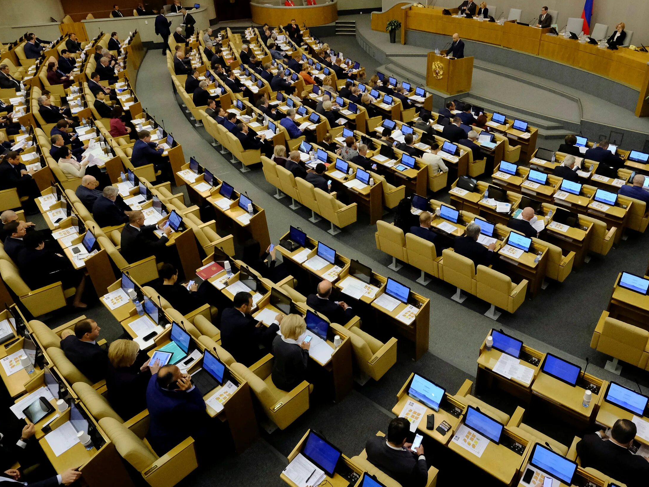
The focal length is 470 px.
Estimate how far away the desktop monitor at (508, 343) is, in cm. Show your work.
Edge pixels: (491, 334), (521, 347)
Real size ~ 34.3 cm
Size in pixels = sqrt((521 - 491)**2 + (347 - 334)**2) = 33 px
Distance from the camera = focal length * real size / size in pixels = 470 * 34.3 / 33 = 488.5 cm
